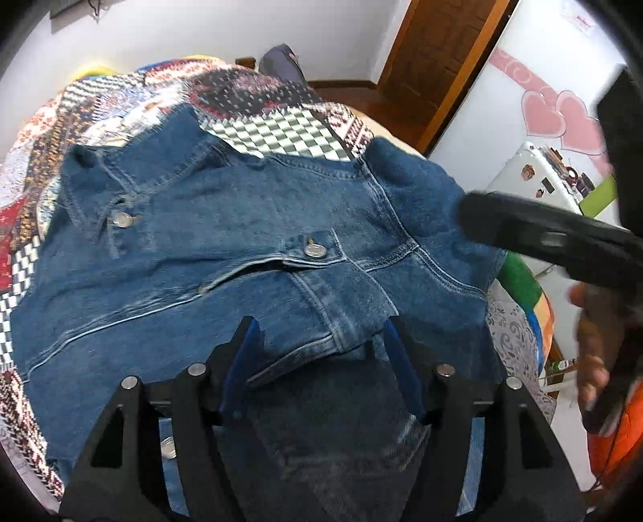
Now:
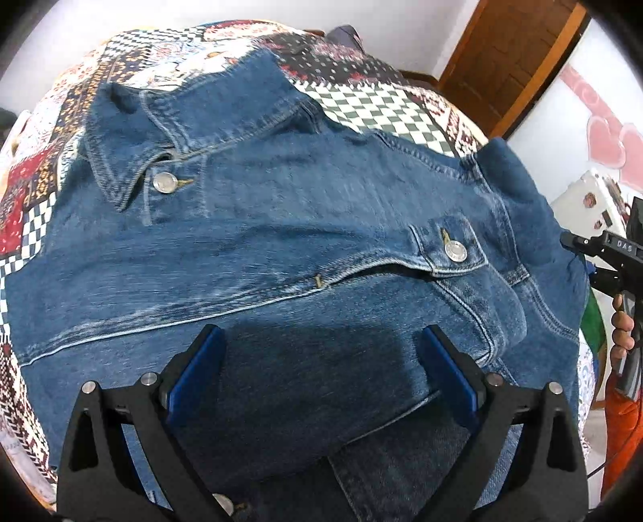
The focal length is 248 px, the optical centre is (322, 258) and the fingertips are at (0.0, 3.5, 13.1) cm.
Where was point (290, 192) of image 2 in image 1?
[207, 214]
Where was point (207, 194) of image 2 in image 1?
[151, 224]
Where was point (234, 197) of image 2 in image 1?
[169, 224]
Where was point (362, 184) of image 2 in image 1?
[262, 199]
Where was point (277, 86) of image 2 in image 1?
[194, 135]
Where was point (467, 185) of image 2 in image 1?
[356, 182]
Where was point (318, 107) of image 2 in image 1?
[226, 145]
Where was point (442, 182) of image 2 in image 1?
[333, 184]
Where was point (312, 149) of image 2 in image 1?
[221, 180]
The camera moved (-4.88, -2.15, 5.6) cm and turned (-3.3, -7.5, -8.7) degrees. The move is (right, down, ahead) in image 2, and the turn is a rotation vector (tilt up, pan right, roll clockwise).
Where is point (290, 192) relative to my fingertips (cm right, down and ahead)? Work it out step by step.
Match in image 1: (207, 214)
Lens distortion: too large to triangulate
Depth by eye ≈ 16.3 cm
Right of the camera ≈ -2.2 cm
Down from the camera ≈ -4.5 cm
Offset = (right, down, depth) − fingertips = (-2.2, -4.5, 16.3) − (0.0, 3.5, 13.1) = (-2.2, -8.0, 3.2) cm
Between the fingers? no
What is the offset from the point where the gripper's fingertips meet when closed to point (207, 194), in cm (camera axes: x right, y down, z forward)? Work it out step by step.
Match in image 1: (151, 224)
Lens distortion: too large to triangulate
Depth by eye ≈ 14.7 cm
Right of the camera ≈ -7.6 cm
Down from the camera ≈ -4.3 cm
Offset = (right, down, depth) − fingertips = (-7.6, -4.3, 14.7) − (0.0, 3.5, 13.1) = (-7.6, -7.8, 1.6) cm
Between the fingers? no
